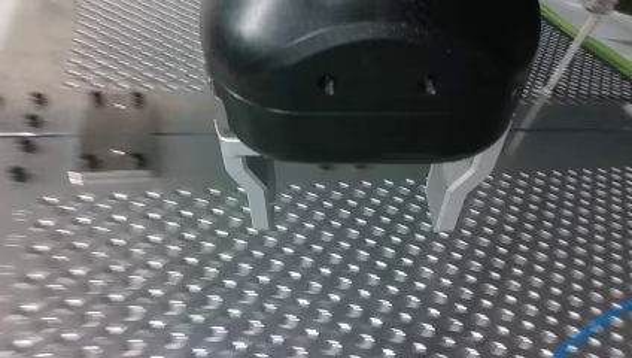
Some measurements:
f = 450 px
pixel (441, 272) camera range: 0.306 meters
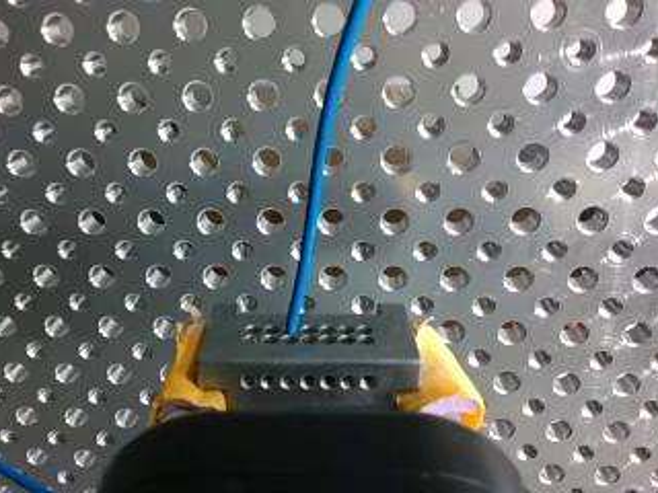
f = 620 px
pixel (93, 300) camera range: 0.215 meters
